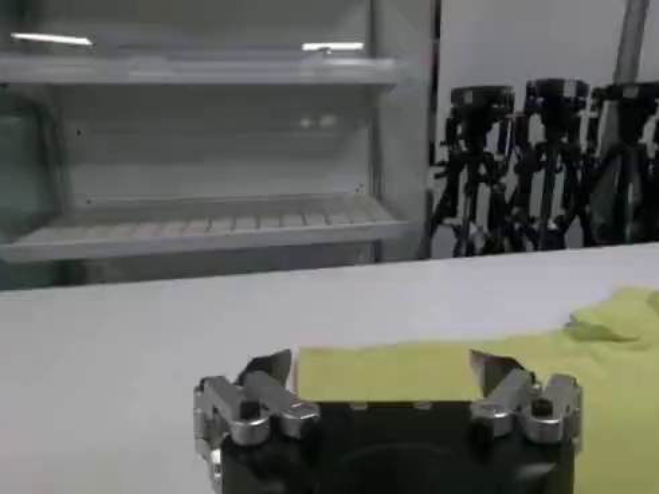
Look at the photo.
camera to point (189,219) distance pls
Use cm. Roughly 115.0 centimeters.
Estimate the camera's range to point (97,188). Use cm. Roughly 129.6 centimeters.
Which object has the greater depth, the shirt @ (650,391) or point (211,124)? Point (211,124) is further.
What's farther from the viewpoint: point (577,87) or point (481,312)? I'd go with point (577,87).
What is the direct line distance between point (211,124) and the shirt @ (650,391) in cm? Just about 121.9 centimeters.
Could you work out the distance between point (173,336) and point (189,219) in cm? That's roughly 74.8 centimeters.
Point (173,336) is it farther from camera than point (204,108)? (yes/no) No
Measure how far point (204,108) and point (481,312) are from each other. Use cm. 106.1 centimeters or so.
